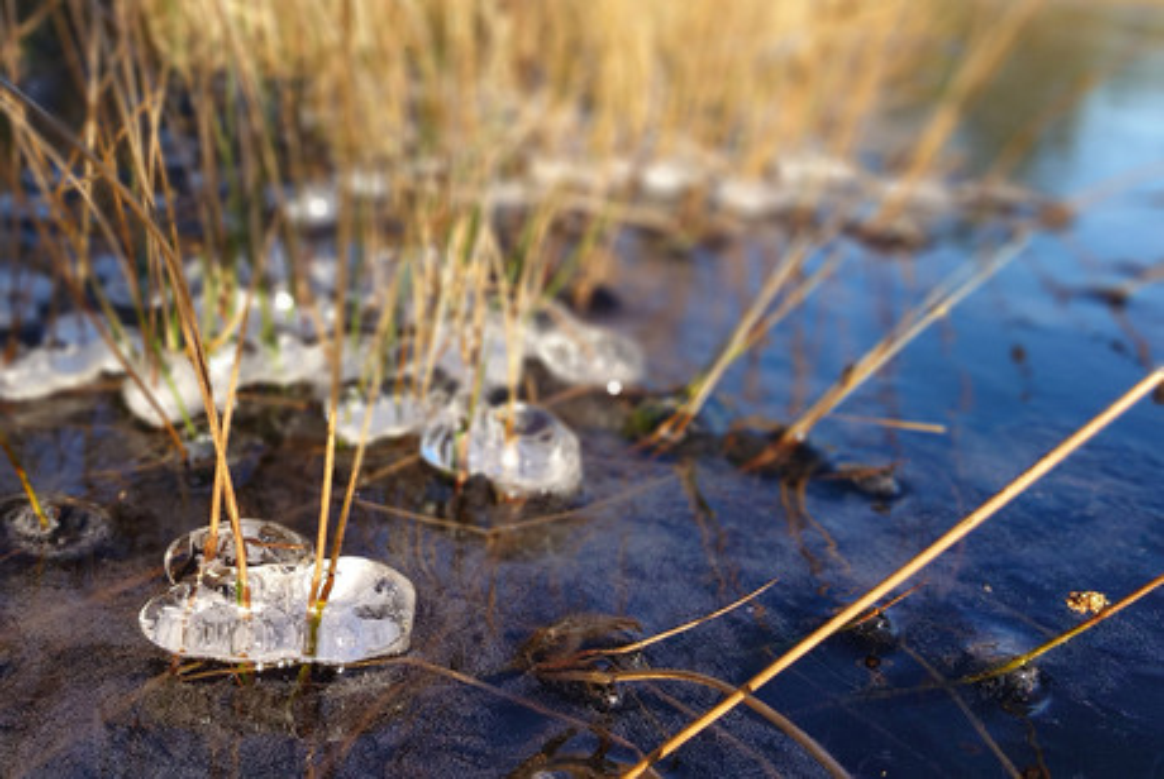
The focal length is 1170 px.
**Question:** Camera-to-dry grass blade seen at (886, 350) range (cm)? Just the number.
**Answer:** 48.6

